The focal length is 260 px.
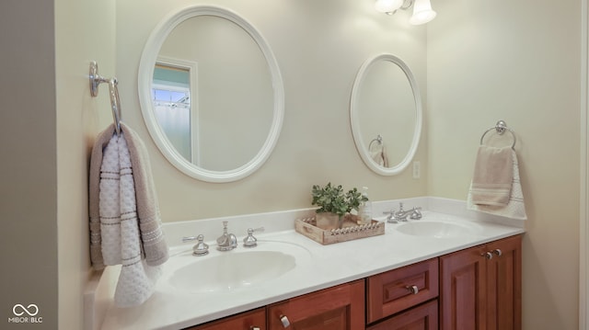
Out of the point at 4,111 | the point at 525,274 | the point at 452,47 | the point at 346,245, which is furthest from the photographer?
the point at 452,47

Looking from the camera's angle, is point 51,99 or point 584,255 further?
point 584,255

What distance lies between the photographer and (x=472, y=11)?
160 centimetres

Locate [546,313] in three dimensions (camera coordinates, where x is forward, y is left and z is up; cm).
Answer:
(131, -125, -74)

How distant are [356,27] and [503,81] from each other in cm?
87

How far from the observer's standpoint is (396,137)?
177 centimetres

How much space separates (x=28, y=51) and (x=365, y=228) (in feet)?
4.02

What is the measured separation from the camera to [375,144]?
1.67 meters

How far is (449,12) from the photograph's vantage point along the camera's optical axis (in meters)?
1.72

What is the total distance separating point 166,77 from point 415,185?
164 centimetres

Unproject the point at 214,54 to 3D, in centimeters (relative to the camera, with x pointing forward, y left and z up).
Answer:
(120, 36, 50)

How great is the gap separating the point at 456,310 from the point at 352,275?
0.62 m

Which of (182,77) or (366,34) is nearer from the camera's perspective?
(182,77)

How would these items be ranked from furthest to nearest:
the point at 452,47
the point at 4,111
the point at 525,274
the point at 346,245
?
1. the point at 452,47
2. the point at 525,274
3. the point at 346,245
4. the point at 4,111

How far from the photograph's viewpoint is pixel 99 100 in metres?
0.73

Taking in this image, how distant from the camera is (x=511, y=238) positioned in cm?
133

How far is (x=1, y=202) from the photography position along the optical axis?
343mm

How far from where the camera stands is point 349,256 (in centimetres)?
101

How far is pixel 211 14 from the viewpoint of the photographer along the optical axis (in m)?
1.18

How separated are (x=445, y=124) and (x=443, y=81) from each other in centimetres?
29

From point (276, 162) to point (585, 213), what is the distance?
4.61ft

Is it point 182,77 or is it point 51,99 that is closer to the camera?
point 51,99

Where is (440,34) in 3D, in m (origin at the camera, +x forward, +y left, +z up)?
(1.79, -0.99, 0.89)
